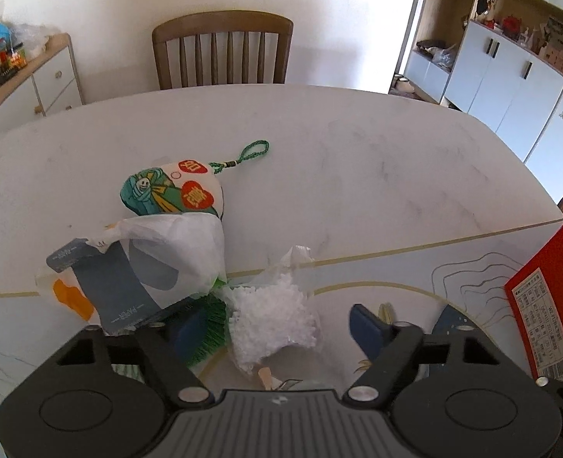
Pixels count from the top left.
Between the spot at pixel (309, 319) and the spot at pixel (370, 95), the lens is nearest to the spot at pixel (309, 319).
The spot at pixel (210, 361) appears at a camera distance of 6.0 in.
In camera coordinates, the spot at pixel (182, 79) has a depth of 33.7 in.
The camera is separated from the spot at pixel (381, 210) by 9.6 in.
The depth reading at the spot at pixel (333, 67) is 40.7 in.
